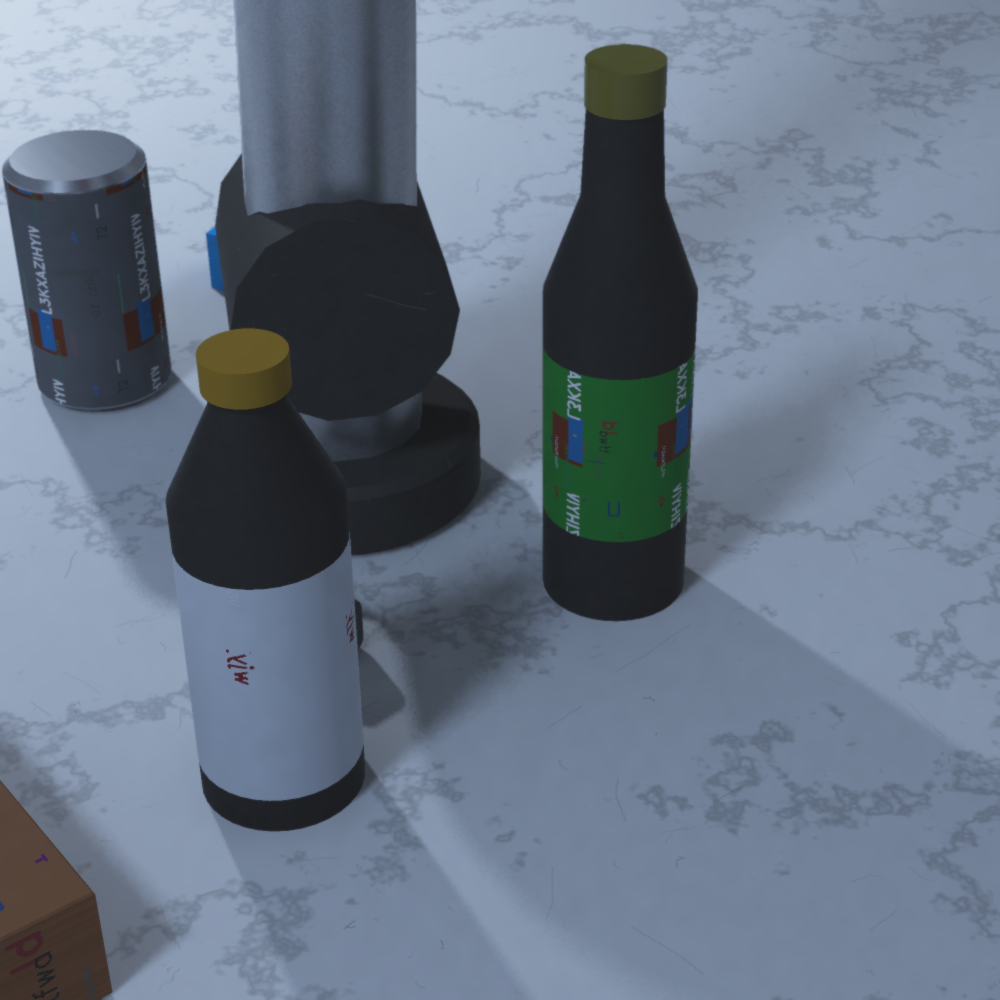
the bottle located at (618, 360) camera depth (mm):
740
nearer of the point at (971, 145) and the can located at (88, 268):
can located at (88, 268)
measured depth of the point at (605, 347) (mm):
738
camera proximity the point at (887, 300) vs the point at (613, 64):
point at (613, 64)
